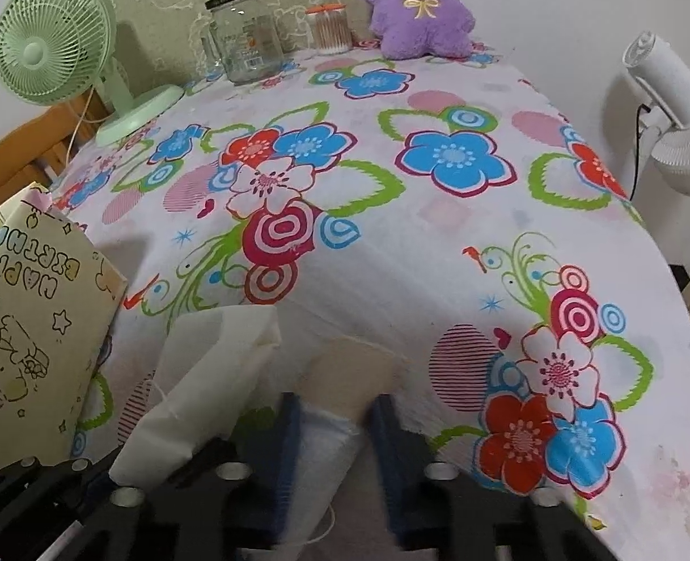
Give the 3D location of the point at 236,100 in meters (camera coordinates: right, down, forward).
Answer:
(-0.132, -0.228, 0.380)

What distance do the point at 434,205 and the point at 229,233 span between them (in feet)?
0.411

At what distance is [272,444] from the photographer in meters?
0.088

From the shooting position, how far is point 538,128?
0.239 meters

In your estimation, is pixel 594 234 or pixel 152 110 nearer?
pixel 594 234

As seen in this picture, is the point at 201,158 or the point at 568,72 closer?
the point at 201,158

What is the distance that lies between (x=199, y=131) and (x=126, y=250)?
7.00 inches

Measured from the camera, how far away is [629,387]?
110 mm

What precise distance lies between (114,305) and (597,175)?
1.114 ft

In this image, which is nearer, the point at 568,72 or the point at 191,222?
the point at 191,222

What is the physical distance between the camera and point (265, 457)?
0.083 meters

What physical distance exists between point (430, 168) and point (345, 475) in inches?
7.37

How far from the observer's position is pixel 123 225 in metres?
0.253

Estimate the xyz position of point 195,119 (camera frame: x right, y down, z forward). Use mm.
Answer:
(-180, -202, 371)

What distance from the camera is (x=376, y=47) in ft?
1.408

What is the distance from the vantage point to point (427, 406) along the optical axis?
0.413 feet

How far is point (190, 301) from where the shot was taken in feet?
0.596
